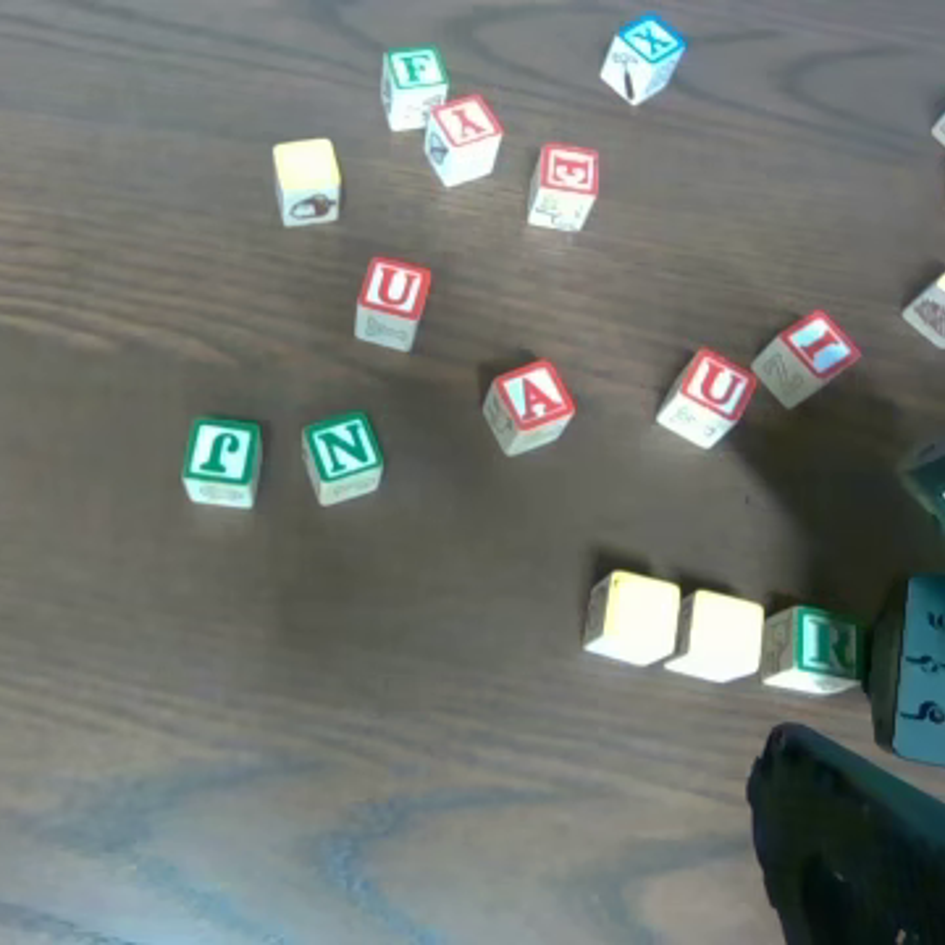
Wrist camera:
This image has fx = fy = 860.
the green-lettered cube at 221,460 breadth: 31 mm
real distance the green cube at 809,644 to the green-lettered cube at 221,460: 260 mm
